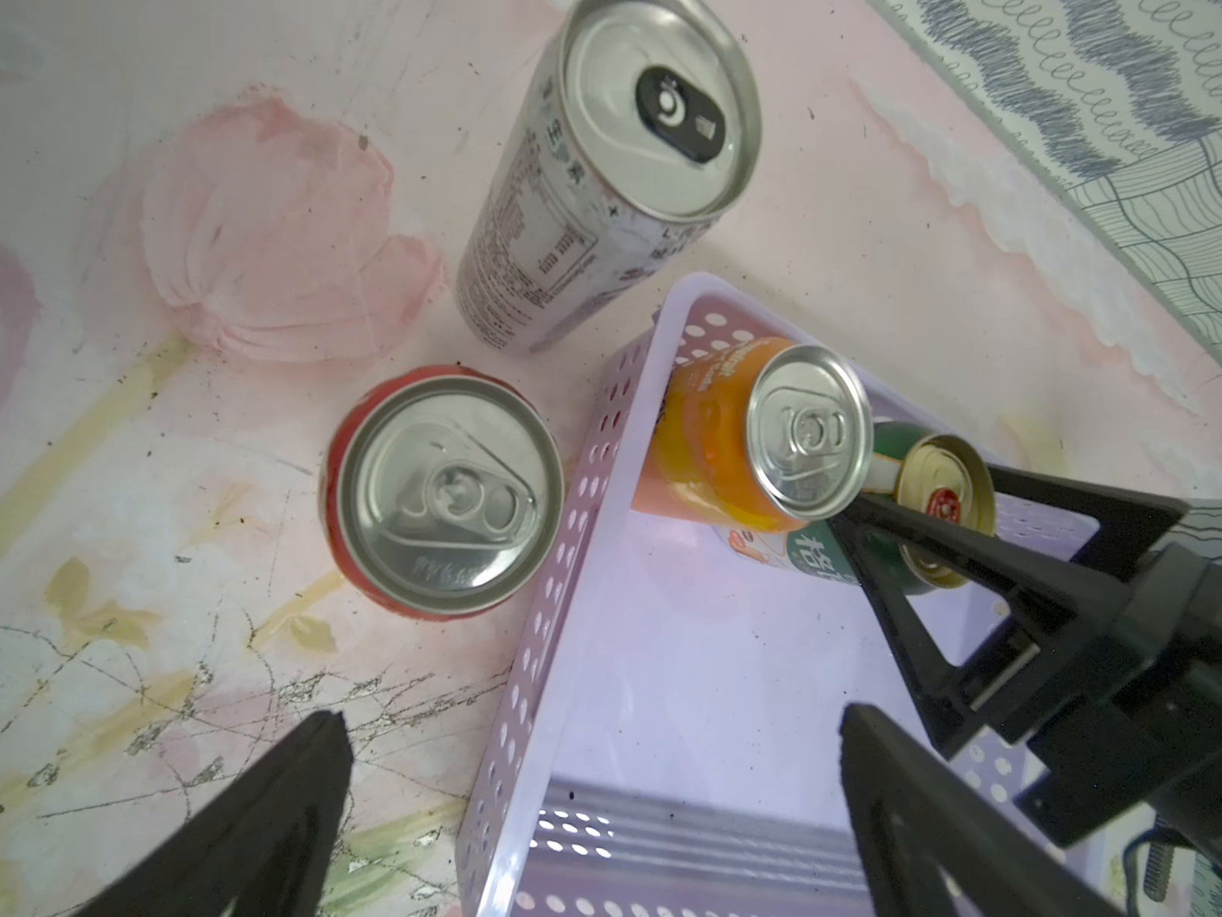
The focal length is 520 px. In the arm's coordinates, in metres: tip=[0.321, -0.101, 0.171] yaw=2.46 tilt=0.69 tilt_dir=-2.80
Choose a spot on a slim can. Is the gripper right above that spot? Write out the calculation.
Slim can: pixel (442, 491)
Where the gripper would land: (461, 600)
Offset right in the image ≈ -0.023 m
Offset up in the image ≈ 0.043 m
Image right, in the arm's axes = (cos(yaw), sin(yaw)) = (cos(2.46), sin(2.46)) = (-0.777, 0.630)
Image up, in the arm's axes = (-sin(yaw), cos(yaw)) = (-0.630, -0.777)
Move = offset right × image right + offset up × image up = -0.023 × (-0.777, 0.630) + 0.043 × (-0.630, -0.777) = (-0.009, -0.048) m
New position = tip + move = (0.321, -0.101) + (-0.009, -0.048) = (0.312, -0.149) m
Distance to move = √((-0.009)² + (-0.048)²) = 0.049 m
Lined up (within 0.02 m)? 0.049 ≥ 0.02, so no
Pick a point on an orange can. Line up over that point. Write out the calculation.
Orange can: pixel (763, 434)
Where the gripper would land: (461, 600)
Offset right in the image ≈ 0.075 m
Offset up in the image ≈ 0.060 m
Image right, in the arm's axes = (cos(yaw), sin(yaw)) = (cos(2.46), sin(2.46)) = (-0.777, 0.630)
Image up, in the arm's axes = (-sin(yaw), cos(yaw)) = (-0.630, -0.777)
Move = offset right × image right + offset up × image up = 0.075 × (-0.777, 0.630) + 0.060 × (-0.630, -0.777) = (-0.096, 0.001) m
New position = tip + move = (0.321, -0.101) + (-0.096, 0.001) = (0.225, -0.100) m
Distance to move = √((-0.096)² + 0.001²) = 0.096 m
Lined up already (within 0.02 m)? 0.096 ≥ 0.02, so no
